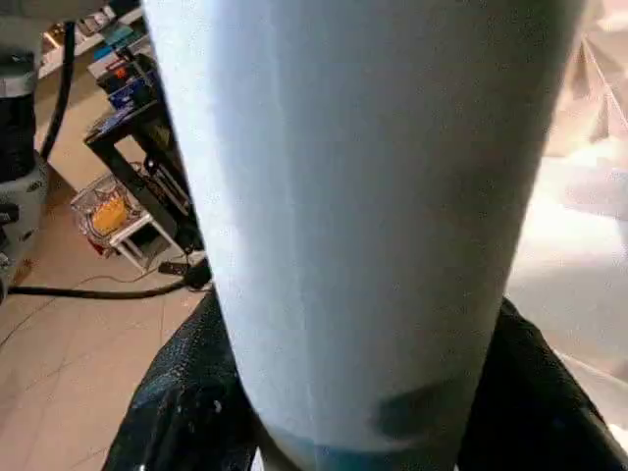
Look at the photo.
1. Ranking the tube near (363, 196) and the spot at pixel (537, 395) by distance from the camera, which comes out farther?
The spot at pixel (537, 395)
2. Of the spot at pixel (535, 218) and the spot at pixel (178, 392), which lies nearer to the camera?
The spot at pixel (178, 392)
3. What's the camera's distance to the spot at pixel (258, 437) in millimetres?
78 millimetres
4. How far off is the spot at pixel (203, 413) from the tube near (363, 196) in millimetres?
45 millimetres
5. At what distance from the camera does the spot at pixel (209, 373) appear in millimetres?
69 millimetres
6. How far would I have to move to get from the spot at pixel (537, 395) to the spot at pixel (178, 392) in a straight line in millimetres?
61 millimetres
